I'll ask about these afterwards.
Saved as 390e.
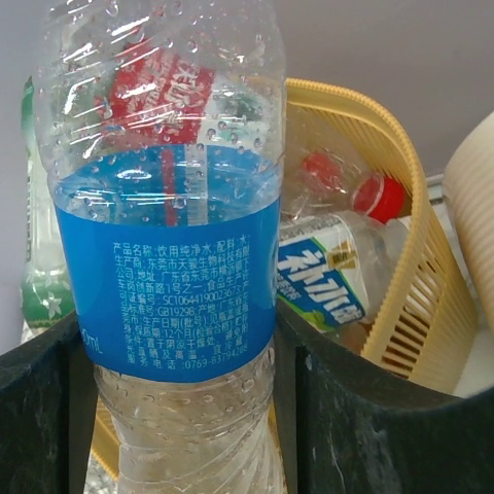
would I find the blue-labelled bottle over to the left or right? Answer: left
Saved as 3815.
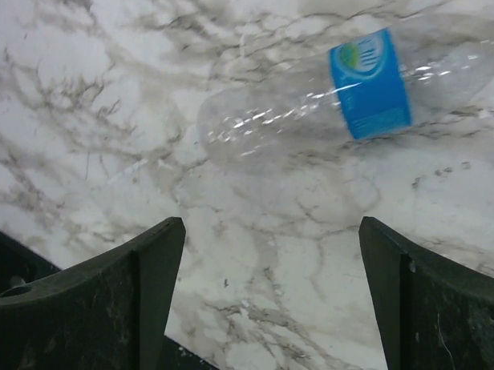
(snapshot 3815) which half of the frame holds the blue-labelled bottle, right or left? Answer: right
